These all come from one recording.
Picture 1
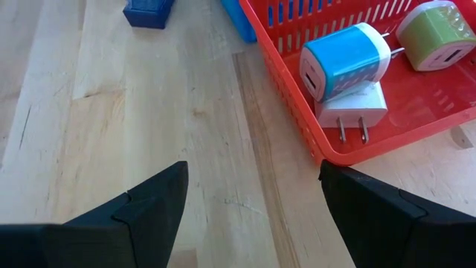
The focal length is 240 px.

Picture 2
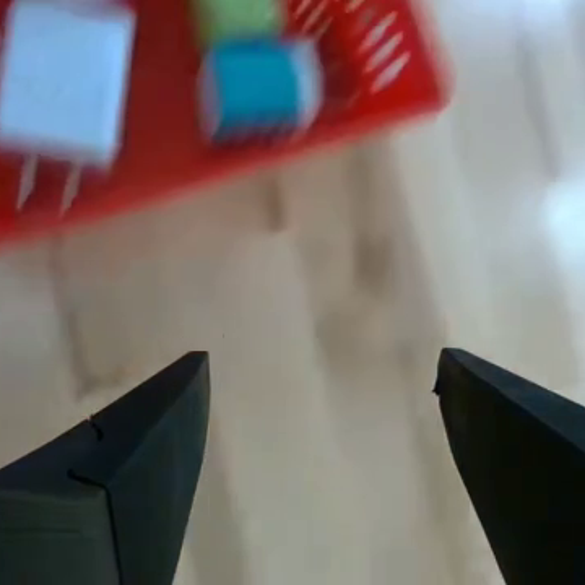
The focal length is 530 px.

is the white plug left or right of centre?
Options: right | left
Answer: left
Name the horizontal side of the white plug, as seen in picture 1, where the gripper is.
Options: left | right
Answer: left
